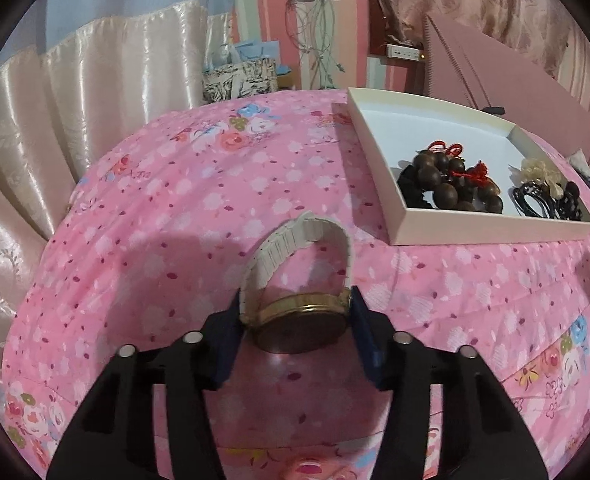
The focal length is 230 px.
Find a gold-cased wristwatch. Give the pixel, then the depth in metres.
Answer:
[301, 324], 0.095 metres

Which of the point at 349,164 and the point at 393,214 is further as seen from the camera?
the point at 349,164

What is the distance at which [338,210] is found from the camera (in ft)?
0.55

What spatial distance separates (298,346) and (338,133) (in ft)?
0.74

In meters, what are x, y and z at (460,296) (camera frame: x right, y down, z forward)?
(0.103, 0.036, 0.117)

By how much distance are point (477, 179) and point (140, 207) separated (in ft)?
0.96

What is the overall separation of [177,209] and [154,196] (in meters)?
0.03

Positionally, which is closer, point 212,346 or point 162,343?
point 212,346

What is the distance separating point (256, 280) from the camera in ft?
0.41

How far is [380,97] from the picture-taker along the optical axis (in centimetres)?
26.7

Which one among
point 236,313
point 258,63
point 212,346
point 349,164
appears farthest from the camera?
point 258,63

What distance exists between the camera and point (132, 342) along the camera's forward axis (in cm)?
10.4

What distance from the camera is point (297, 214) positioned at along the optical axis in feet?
0.55

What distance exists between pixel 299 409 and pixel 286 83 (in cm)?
82.0

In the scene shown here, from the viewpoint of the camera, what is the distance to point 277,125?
256mm

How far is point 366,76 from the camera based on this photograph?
815 millimetres

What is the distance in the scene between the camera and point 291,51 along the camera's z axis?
74.4cm

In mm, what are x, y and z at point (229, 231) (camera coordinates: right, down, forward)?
(-45, -6, 157)
